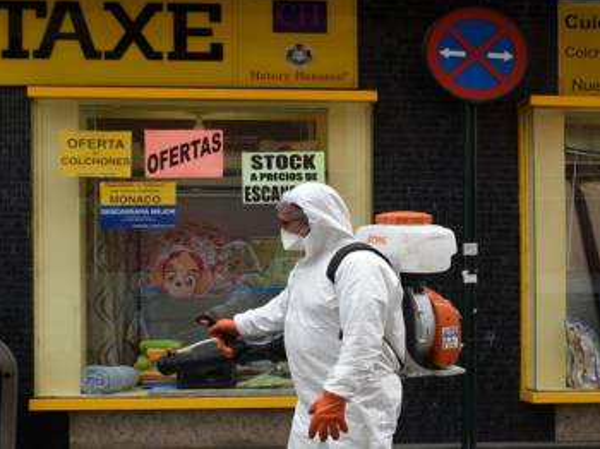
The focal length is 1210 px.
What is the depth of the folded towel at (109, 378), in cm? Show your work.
Edges: (81, 380), (138, 379)
Physical size ≈ 36.6 cm
Size in pixels = √((138 − 81)² + (380 − 379)²) = 57 px
Distance from the camera = focal length × physical size ÷ size in pixels = 1210 × 36.6 ÷ 57 = 776.9 cm
